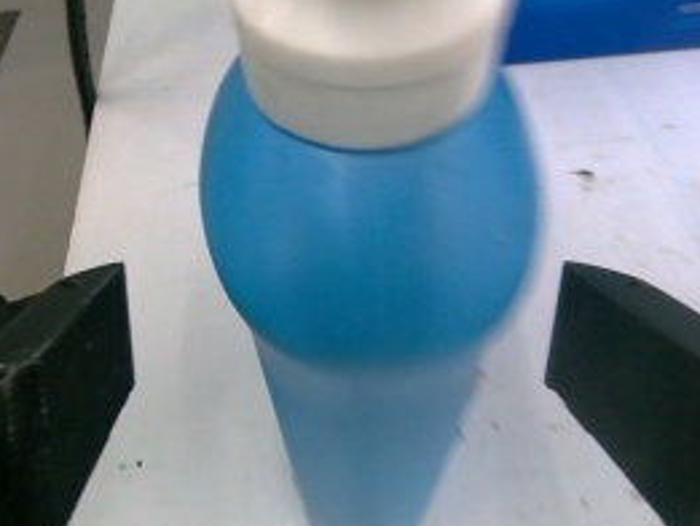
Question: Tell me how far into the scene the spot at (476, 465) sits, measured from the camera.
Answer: About 22.1 cm from the camera.

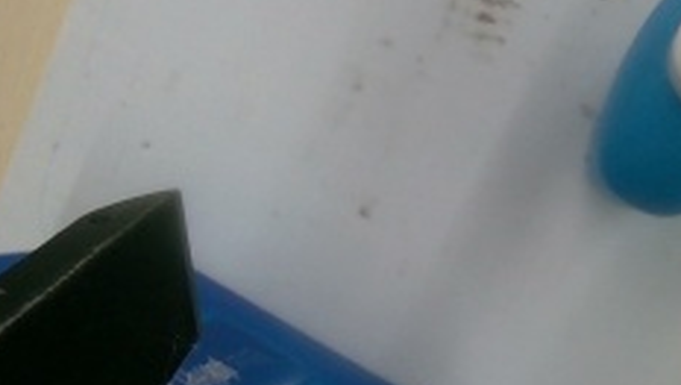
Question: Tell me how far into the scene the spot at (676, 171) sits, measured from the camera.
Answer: About 18.6 cm from the camera.

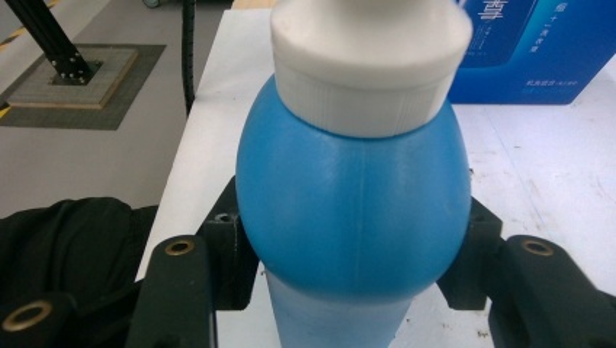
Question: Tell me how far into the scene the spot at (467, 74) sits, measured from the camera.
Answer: About 29.0 cm from the camera.

